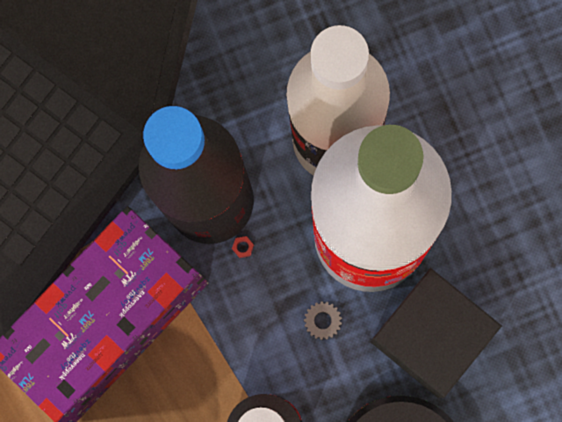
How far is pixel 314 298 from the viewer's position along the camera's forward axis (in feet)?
3.066

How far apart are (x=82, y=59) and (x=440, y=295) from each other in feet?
0.915

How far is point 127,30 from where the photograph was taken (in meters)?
0.851

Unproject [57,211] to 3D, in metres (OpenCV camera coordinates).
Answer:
(-0.150, 0.000, 0.935)

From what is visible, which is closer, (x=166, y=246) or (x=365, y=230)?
(x=365, y=230)

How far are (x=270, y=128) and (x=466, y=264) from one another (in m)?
0.162

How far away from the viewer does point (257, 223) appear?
0.943 m

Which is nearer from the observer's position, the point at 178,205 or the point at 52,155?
the point at 178,205

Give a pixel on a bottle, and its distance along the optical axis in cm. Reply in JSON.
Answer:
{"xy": [334, 93], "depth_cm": 74.7}

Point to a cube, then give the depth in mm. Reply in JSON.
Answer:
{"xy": [435, 333], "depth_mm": 871}

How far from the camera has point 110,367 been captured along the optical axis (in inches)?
34.03

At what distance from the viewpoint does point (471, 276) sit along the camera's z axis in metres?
0.933

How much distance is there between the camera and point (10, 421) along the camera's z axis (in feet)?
3.049

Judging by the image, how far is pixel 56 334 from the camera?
863 millimetres

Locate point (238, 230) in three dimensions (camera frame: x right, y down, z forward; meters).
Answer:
(-0.029, 0.013, 0.932)

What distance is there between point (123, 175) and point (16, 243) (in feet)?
0.277

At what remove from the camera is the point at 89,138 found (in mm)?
941

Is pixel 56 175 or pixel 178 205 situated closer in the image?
pixel 178 205
